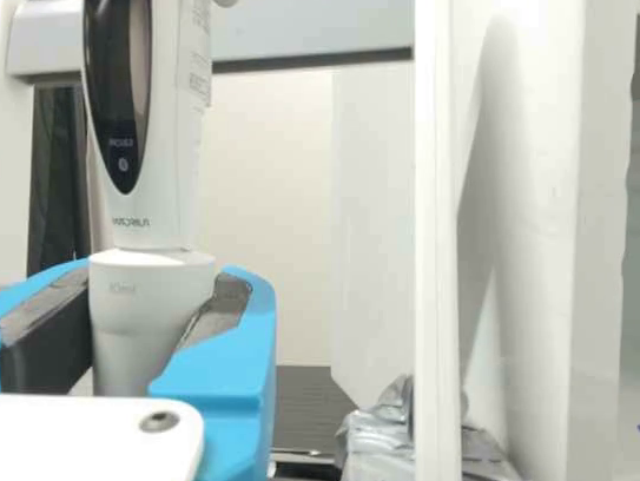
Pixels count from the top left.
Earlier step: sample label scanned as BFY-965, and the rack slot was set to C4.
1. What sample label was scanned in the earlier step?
The scanned sample label was BFY-965.
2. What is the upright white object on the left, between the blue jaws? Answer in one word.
Pipette
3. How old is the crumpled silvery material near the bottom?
Can't tell from the photo.
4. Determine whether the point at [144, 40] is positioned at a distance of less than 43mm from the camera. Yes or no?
no
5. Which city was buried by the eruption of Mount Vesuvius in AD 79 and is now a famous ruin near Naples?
Pompeii was buried by the eruption of Mount Vesuvius in AD 79.
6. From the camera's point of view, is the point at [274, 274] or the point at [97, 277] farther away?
Of the point at [97, 277] and the point at [274, 274], the camera is farther from the point at [274, 274].
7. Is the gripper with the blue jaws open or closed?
It looks closed around the white object between its jaws.
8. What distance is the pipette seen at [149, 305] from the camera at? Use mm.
The photo places the pipette seen at [149, 305] at a depth of 109mm.
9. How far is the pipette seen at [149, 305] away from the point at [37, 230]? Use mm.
Going straight from the pipette seen at [149, 305] to the point at [37, 230] covers 1343mm.
